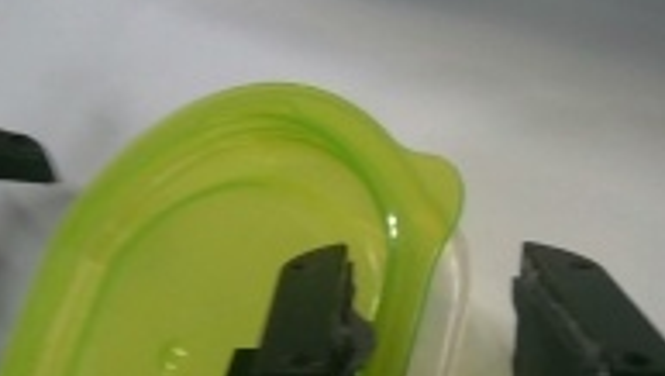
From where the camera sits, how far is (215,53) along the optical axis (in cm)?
28.5

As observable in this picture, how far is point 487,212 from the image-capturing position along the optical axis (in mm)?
175

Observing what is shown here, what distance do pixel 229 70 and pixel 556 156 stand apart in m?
0.14

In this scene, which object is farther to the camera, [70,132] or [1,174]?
[70,132]

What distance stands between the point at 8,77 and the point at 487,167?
0.30m

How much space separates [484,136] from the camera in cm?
18.7

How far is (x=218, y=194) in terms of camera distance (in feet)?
0.54

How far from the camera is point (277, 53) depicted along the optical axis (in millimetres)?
260

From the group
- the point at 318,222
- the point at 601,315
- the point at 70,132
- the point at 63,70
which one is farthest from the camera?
the point at 63,70

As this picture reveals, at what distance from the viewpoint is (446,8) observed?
21.5 centimetres

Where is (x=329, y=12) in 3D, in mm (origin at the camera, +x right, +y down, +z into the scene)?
(-1, -57, 252)

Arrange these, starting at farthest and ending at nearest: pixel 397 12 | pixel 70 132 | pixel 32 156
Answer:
pixel 70 132, pixel 32 156, pixel 397 12

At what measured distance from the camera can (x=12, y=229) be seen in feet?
1.06

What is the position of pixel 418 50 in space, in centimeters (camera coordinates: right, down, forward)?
(2.5, -3.8, 21.6)

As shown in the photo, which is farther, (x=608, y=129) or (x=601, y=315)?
(x=608, y=129)

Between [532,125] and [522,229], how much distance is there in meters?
0.03

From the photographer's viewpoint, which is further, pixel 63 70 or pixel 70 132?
pixel 63 70

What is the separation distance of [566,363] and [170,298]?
0.10m

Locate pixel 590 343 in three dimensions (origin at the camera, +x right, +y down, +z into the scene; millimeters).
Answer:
(27, 16, 75)

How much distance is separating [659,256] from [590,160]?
29 millimetres

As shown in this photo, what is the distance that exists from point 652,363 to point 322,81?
7.03 inches

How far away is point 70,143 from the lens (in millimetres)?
326

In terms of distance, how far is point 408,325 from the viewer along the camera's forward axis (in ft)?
0.33
